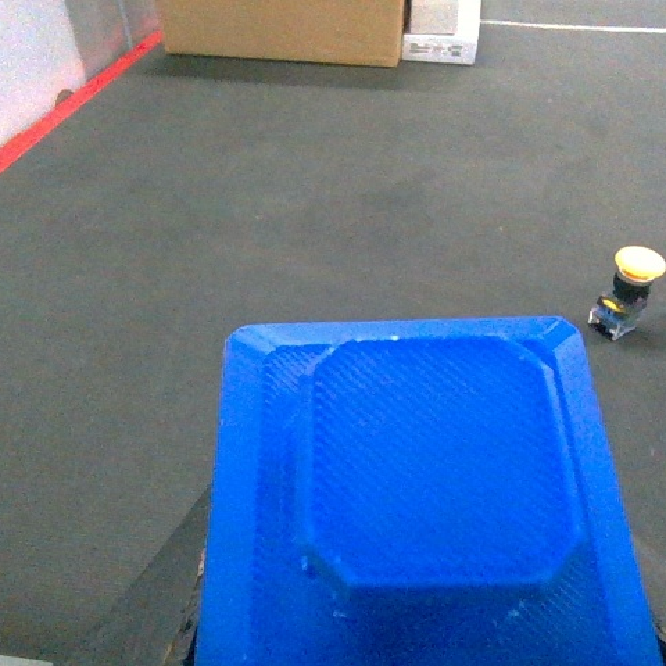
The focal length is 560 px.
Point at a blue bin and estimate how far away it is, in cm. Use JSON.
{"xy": [418, 509], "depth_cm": 6.1}
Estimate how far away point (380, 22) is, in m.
0.996
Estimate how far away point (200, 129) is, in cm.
84.8
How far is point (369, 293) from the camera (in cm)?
55.8
